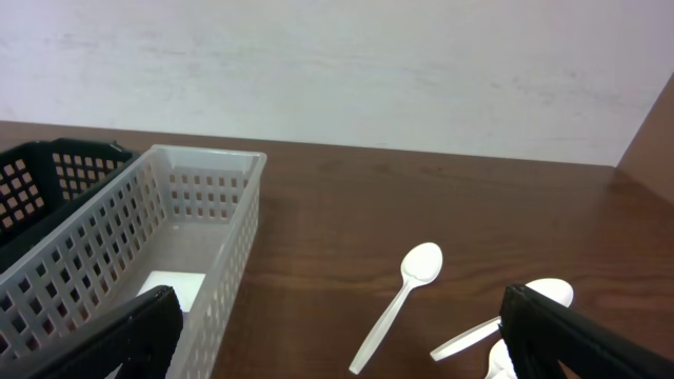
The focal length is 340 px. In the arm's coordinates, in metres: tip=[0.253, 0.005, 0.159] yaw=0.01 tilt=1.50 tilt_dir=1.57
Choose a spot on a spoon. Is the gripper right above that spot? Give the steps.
Spoon: at (422, 262)
Going straight down, the gripper lands: below the image
Offset right in the image: about 0.100 m
Offset up in the image: about 0.209 m
Image right, in the arm's axes = (cos(yaw), sin(yaw)) = (cos(0.01), sin(0.01)) = (1.000, 0.010)
Image up, in the arm's axes = (-sin(yaw), cos(yaw)) = (-0.010, 1.000)
Move = offset right * image right + offset up * image up = 0.100 * (1.000, 0.010) + 0.209 * (-0.010, 1.000) = (0.098, 0.210) m
New position = tip + move = (0.253, 0.005) + (0.098, 0.210) = (0.351, 0.215) m
Length of the move = sqrt(0.098^2 + 0.210^2) = 0.232 m
Lined up (within 0.02 m)? 0.232 >= 0.02, so no
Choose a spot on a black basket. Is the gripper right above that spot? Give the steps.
Black basket: at (55, 173)
Going straight down, the gripper lands: below the image
Offset right in the image: about -0.290 m
Offset up in the image: about 0.253 m
Image right, in the arm's axes = (cos(yaw), sin(yaw)) = (cos(0.01), sin(0.01)) = (1.000, 0.010)
Image up, in the arm's axes = (-sin(yaw), cos(yaw)) = (-0.010, 1.000)
Move = offset right * image right + offset up * image up = -0.290 * (1.000, 0.010) + 0.253 * (-0.010, 1.000) = (-0.293, 0.250) m
New position = tip + move = (0.253, 0.005) + (-0.293, 0.250) = (-0.040, 0.255) m
Length of the move = sqrt((-0.293)^2 + 0.250^2) = 0.385 m
Lined up (within 0.02 m)? 0.385 >= 0.02, so no
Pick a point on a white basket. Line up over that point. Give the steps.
White basket: at (170, 219)
Going straight down, the gripper lands: below the image
Offset right in the image: about -0.181 m
Offset up in the image: about 0.259 m
Image right, in the arm's axes = (cos(yaw), sin(yaw)) = (cos(0.01), sin(0.01)) = (1.000, 0.010)
Image up, in the arm's axes = (-sin(yaw), cos(yaw)) = (-0.010, 1.000)
Move = offset right * image right + offset up * image up = -0.181 * (1.000, 0.010) + 0.259 * (-0.010, 1.000) = (-0.184, 0.257) m
New position = tip + move = (0.253, 0.005) + (-0.184, 0.257) = (0.069, 0.262) m
Length of the move = sqrt((-0.184)^2 + 0.257^2) = 0.316 m
Lined up before moving (within 0.02 m)? 0.316 >= 0.02, so no
